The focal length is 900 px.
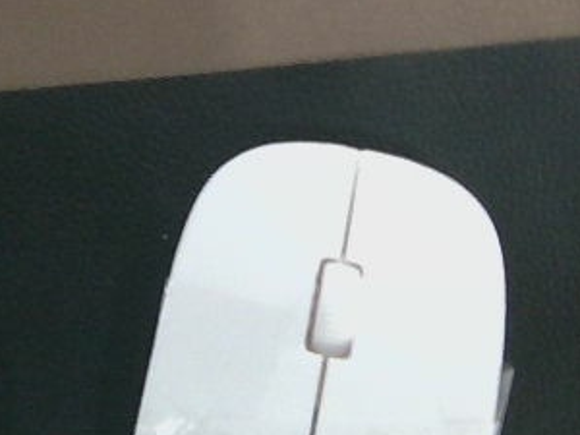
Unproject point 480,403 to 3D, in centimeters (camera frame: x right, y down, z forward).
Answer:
(3.0, 3.0, 14.9)

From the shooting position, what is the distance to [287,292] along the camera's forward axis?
15.1 cm

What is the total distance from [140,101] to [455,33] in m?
0.06

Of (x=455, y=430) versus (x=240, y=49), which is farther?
(x=240, y=49)

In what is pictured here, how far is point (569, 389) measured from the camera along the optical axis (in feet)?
0.56

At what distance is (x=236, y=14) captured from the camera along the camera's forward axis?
0.17 m

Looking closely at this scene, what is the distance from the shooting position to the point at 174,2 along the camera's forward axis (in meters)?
0.17

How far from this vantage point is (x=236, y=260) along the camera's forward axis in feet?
0.50

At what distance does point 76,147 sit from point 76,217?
14 mm

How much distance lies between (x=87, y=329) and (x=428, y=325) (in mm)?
66

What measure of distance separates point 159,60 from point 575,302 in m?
0.09

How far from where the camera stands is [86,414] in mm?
175

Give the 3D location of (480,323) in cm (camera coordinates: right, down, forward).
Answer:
(3.1, 1.7, 15.0)

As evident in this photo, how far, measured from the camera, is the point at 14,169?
0.17 m

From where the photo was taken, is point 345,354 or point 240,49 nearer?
point 345,354

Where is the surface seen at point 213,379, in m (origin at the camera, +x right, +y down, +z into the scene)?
(-0.013, 0.027, 0.149)

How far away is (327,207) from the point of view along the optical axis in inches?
6.02

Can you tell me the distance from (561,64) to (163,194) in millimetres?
78

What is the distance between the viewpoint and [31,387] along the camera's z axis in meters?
0.17
